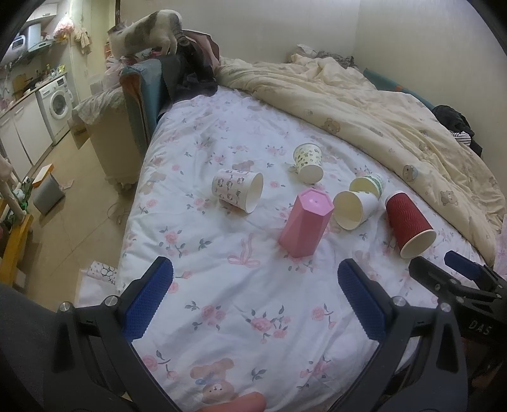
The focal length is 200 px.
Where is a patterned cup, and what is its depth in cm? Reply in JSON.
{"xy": [238, 189], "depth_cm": 30.8}
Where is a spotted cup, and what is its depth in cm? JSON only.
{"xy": [308, 162], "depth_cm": 38.4}
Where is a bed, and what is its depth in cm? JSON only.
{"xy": [240, 317], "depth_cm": 21.9}
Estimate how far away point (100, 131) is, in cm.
60.7
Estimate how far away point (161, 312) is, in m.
0.19
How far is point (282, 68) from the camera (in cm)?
106.5
